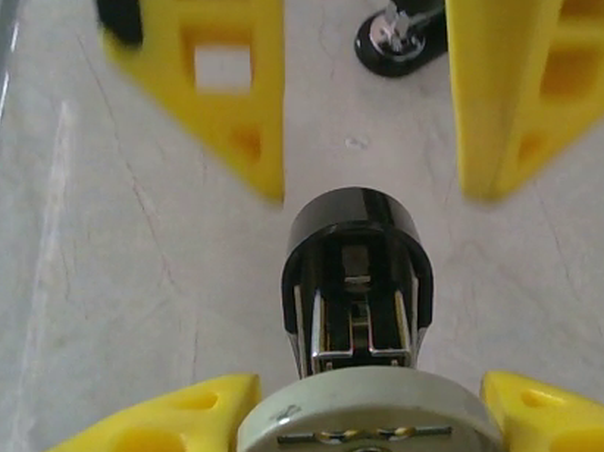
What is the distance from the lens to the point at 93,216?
10.35 inches

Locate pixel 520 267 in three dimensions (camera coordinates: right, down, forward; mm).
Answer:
(103, 20, 265)

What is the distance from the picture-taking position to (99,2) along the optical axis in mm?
80

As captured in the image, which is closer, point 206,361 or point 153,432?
point 153,432

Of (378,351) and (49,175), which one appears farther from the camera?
(49,175)

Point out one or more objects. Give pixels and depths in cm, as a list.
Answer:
- stapler (353, 266): 10.1 cm

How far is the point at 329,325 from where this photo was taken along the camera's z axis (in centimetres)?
9.5

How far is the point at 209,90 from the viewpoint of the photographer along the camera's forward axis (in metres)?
0.09

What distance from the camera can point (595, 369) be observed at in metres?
0.25

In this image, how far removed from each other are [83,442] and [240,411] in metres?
0.02

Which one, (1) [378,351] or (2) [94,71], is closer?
(1) [378,351]

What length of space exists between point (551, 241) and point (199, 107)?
0.23 metres

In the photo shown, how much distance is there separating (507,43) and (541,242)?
7.76 inches

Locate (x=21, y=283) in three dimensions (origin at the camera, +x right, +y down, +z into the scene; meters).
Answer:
(-0.116, 0.024, 0.254)

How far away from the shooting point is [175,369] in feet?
0.81

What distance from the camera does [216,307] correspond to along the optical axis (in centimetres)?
25.4

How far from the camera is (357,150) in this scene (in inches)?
10.96

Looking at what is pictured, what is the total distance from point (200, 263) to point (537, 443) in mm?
205
